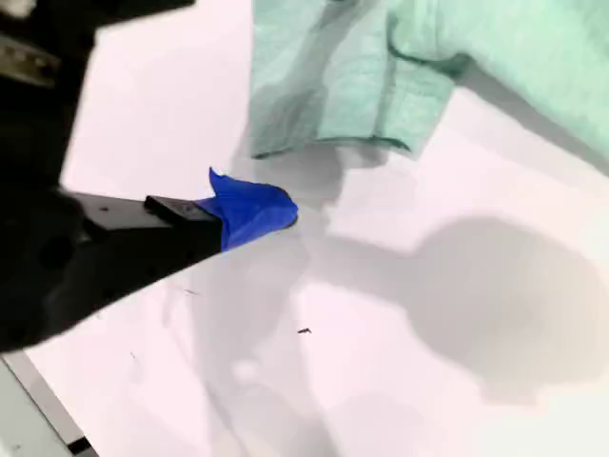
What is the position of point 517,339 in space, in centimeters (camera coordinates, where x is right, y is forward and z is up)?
(5.0, 8.9, -2.5)

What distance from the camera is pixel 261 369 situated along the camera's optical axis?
126mm

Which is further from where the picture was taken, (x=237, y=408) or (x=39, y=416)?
(x=39, y=416)

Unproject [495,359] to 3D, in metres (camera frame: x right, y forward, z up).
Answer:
(0.046, 0.091, -0.031)

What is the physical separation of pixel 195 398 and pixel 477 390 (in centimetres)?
10.1

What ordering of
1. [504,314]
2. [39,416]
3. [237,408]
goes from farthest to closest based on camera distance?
[39,416] → [237,408] → [504,314]

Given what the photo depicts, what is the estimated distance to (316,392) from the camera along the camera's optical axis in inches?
4.62

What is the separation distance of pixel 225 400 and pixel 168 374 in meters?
0.029

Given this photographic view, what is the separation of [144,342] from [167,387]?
0.021 meters

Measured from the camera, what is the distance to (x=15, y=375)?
0.853ft

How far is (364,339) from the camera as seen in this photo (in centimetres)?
10.8

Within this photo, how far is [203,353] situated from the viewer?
0.454 feet

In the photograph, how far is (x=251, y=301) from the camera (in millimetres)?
126

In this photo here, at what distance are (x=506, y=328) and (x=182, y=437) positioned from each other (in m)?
0.128

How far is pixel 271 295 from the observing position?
0.122 m

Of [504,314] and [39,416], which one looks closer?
[504,314]

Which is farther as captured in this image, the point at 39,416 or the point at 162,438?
the point at 39,416

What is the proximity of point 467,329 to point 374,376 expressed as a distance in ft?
0.099

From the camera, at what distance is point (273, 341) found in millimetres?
123

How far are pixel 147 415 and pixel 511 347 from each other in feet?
0.470

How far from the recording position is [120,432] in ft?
0.547

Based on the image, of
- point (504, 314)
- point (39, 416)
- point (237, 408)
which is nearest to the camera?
point (504, 314)

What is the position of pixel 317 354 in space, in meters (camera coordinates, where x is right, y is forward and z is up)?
(0.003, 0.115, -0.037)
